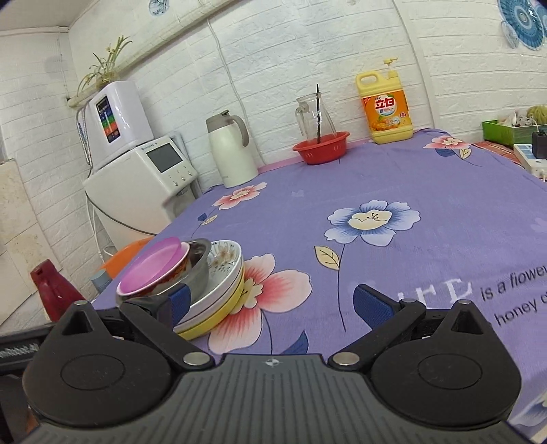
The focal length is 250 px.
Input: Compute the norm of the vector from the purple tablecloth seen at (393, 191) to the point at (100, 73). Use a full sentence.
Output: Measured in 3D, the distance from the purple tablecloth seen at (393, 191) to the point at (100, 73) is 112.3 centimeters.
Input: Is the point at (89, 359) nearer to the camera than the point at (227, 267), or the other way round? Use a full sentence.
Output: For the point at (227, 267) versus the point at (89, 359), closer to the camera is the point at (89, 359).
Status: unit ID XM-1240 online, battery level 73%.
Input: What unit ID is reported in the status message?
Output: XM-1240
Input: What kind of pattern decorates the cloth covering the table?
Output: Large flowers and scalloped trim
Input: How far does the purple tablecloth seen at (393, 191) lie from the point of view of this shot? Use a full sentence.
Output: From where the picture was taken, the purple tablecloth seen at (393, 191) is about 40.0 centimeters away.
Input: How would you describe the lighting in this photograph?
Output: The scene is brightly and evenly lit.
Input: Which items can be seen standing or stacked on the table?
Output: A stack of bowls or dishes, a grey and white jug, a clear container, a red basin and an orange and yellow bottle are on the table.
